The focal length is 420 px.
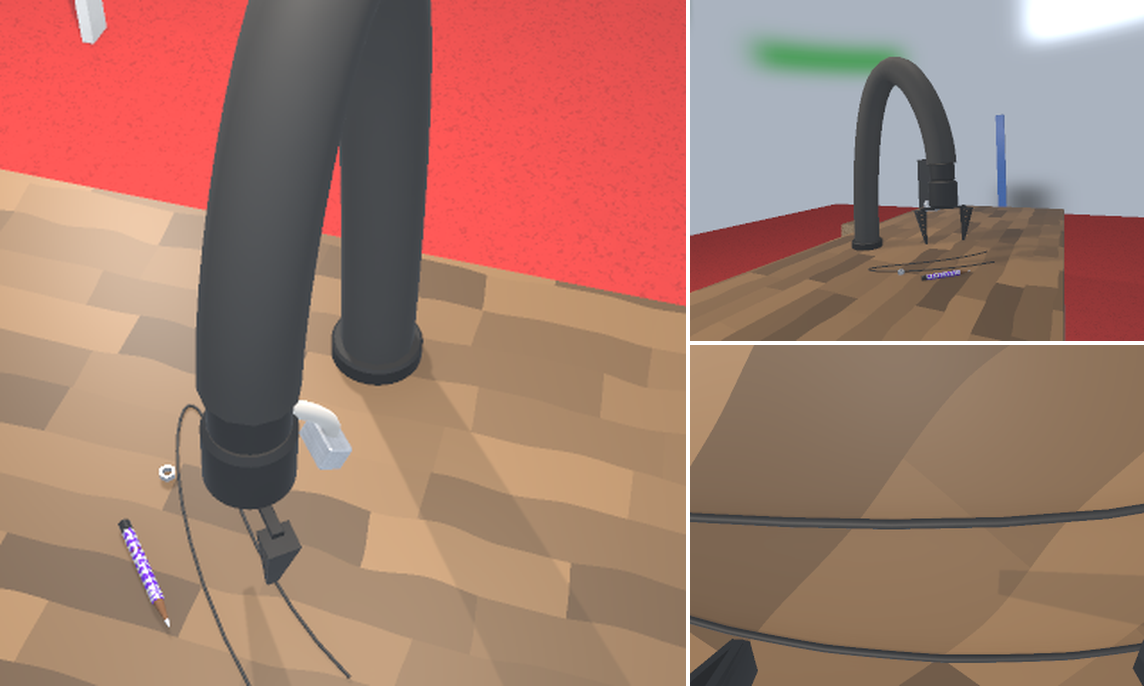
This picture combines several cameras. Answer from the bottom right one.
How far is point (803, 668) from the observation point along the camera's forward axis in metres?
0.151

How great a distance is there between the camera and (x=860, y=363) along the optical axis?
106mm

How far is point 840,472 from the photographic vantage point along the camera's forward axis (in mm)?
118

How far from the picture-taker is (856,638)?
144 millimetres

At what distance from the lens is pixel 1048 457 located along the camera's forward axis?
116 mm

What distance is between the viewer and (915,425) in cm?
11.3

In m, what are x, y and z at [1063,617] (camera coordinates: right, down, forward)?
(0.052, 0.036, 0.140)

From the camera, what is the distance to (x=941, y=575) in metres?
0.132

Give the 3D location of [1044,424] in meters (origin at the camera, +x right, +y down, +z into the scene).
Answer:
(0.035, -0.026, 0.112)

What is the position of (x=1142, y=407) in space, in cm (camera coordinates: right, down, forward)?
(6.6, -3.2, 10.9)

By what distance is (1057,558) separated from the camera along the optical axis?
0.426 feet

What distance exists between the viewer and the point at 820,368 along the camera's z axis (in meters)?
0.106
